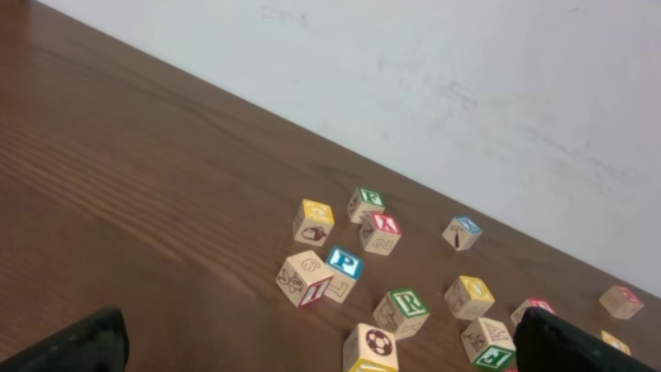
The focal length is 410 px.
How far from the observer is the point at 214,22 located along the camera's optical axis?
581mm

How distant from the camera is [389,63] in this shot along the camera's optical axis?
56.9 centimetres

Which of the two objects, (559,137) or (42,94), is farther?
(559,137)

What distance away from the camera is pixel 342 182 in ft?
1.754

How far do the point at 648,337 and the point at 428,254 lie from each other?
324 millimetres

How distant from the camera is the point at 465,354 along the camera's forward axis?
365 millimetres

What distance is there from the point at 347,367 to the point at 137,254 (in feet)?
0.579

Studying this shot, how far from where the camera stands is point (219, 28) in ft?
1.914

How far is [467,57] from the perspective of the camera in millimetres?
550

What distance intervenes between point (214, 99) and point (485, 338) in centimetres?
45.4

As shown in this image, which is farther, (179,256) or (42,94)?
(42,94)

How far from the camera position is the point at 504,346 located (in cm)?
34.9

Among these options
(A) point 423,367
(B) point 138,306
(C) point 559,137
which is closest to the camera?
(B) point 138,306

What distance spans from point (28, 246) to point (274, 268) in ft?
0.589

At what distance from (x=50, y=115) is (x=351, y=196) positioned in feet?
1.104

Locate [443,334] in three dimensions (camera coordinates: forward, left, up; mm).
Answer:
(375, -103, -135)

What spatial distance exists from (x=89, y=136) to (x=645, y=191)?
71.3cm

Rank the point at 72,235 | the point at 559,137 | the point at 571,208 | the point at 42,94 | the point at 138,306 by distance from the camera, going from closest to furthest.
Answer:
the point at 138,306 < the point at 72,235 < the point at 42,94 < the point at 559,137 < the point at 571,208

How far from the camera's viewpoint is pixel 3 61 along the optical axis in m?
0.439

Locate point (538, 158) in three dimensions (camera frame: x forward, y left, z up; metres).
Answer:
(0.594, -0.297, 0.039)

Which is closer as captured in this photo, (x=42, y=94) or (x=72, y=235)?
(x=72, y=235)

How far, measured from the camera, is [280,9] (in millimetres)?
560

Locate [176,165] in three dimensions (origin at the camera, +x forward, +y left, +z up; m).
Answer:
(0.417, 0.158, 0.021)
